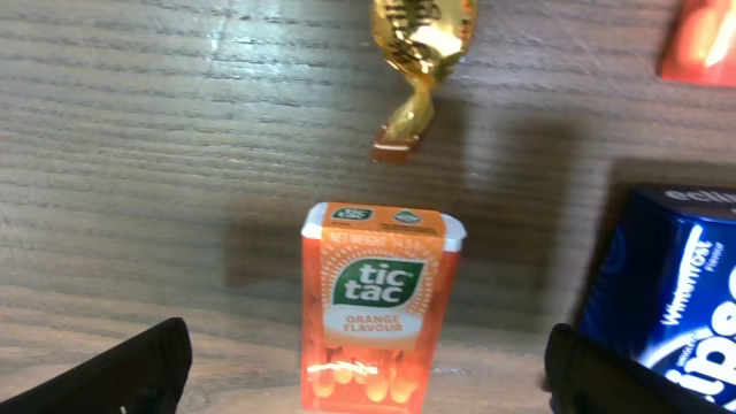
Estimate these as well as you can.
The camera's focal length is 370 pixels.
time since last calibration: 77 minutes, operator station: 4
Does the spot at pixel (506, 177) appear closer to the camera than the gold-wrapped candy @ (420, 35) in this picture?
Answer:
No.
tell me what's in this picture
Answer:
a few sweets in shiny or colorful packaging are laid out on a wood-grain surface, with two dark gripper fingertips at the bottom edge.
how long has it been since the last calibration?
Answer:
77 minutes
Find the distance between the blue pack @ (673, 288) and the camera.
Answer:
Roughly 82 millimetres.
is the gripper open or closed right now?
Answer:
it's open, with its two dark fingertips spread apart.
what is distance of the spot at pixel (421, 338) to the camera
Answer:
Roughly 94 millimetres.
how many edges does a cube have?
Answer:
a cube has 12 edges.
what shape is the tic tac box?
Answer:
a rectangular box
